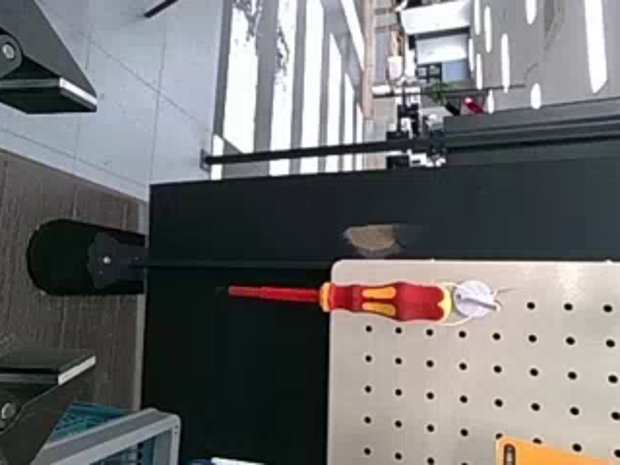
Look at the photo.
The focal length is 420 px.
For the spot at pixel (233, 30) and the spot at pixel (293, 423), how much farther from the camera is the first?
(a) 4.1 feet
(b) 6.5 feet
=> b
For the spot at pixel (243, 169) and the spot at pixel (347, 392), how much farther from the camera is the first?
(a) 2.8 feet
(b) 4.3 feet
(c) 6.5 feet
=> c
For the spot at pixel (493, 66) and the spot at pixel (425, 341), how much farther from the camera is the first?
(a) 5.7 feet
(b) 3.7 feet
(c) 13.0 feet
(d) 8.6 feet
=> c
